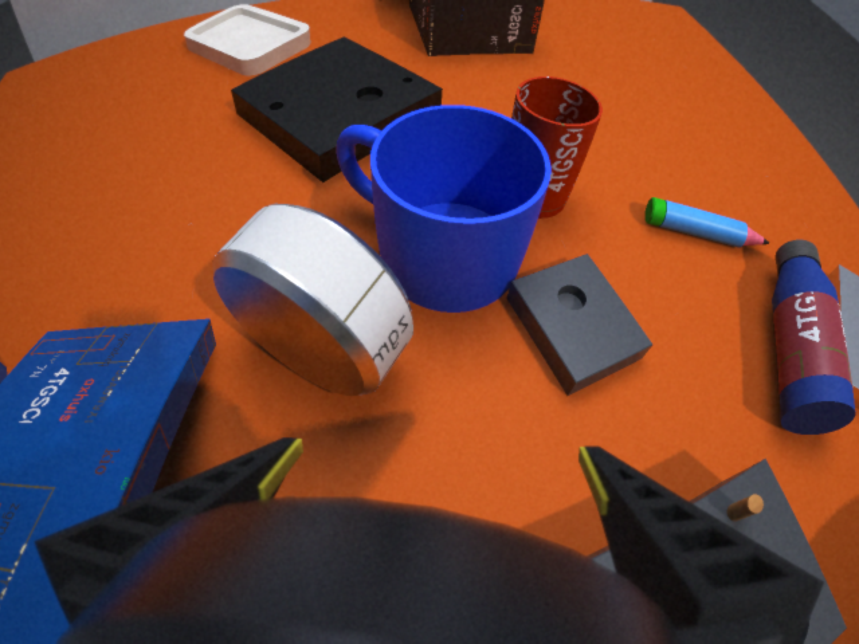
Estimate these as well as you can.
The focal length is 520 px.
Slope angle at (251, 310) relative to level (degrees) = 90
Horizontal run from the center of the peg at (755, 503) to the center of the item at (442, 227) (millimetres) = 188
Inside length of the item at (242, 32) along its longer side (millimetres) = 100
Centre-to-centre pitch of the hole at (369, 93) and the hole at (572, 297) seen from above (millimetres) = 194
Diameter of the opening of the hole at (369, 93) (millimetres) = 18
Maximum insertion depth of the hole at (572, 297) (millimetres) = 7
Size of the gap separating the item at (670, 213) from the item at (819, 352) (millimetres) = 15
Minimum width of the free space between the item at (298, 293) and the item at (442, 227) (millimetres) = 27
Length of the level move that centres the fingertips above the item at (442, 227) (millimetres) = 136
